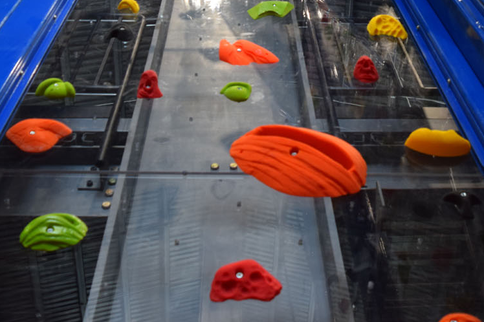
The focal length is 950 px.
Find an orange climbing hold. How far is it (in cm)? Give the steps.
Position in the image: (299, 161)
Edge pixels: (230, 145), (364, 176)
Size in the image = sqrt((364 - 230)^2 + (176 - 145)^2) = 138 px
True size ≈ 28.8 cm
Distance from the camera = focal length * true size / size in the image = 950 * 28.8 / 138 = 198.3 cm
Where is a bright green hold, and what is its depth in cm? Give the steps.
Position in the image: (53, 232)
Edge pixels: (19, 237), (88, 226)
Size in the image = sqrt((88 - 19)^2 + (237 - 226)^2) = 70 px
True size ≈ 13.2 cm
Distance from the camera = focal length * true size / size in the image = 950 * 13.2 / 70 = 179.1 cm
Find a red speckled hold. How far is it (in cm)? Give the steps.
Position in the image: (244, 282)
Edge pixels: (211, 282), (279, 282)
Size in the image = 279 - 211 = 68 px
True size ≈ 12.2 cm
Distance from the camera = focal length * true size / size in the image = 950 * 12.2 / 68 = 170.4 cm
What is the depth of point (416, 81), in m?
2.327
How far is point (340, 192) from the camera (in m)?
1.898
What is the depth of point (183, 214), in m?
1.854
